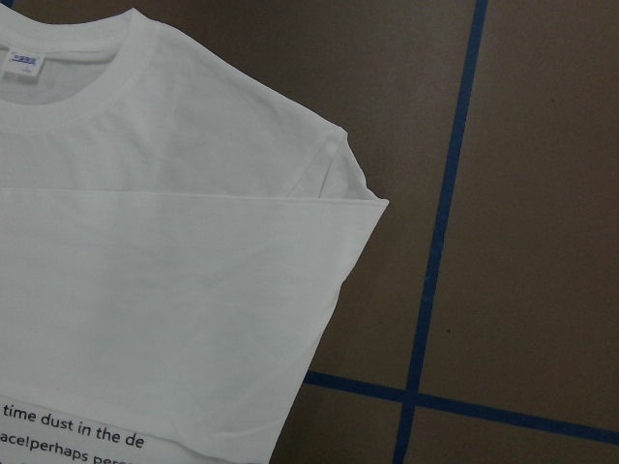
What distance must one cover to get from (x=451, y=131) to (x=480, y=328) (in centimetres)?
16.2

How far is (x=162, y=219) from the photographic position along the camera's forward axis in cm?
35.9

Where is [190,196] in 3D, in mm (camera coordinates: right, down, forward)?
(-98, -27, 362)

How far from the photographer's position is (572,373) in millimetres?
352

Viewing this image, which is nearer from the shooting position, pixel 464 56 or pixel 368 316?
pixel 368 316

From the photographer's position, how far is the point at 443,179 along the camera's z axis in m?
0.37

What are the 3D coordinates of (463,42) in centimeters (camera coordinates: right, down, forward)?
(13.1, -16.2, 38.3)

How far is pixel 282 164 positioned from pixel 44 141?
19.6cm

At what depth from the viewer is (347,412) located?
34.6cm

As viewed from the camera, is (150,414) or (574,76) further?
(574,76)

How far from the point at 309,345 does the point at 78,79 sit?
0.29m

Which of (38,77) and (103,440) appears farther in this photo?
(38,77)

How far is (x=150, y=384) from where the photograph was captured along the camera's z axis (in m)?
0.34

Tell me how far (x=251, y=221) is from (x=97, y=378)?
16.8 cm

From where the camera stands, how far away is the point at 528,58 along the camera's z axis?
38.2 centimetres

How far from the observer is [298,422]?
13.54 inches

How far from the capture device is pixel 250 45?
380mm

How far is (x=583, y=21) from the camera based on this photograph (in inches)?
15.23

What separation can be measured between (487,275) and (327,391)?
15.8 cm

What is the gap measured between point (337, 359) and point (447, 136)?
0.20 meters

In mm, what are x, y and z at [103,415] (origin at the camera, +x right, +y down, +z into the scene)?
(-157, 140, 338)
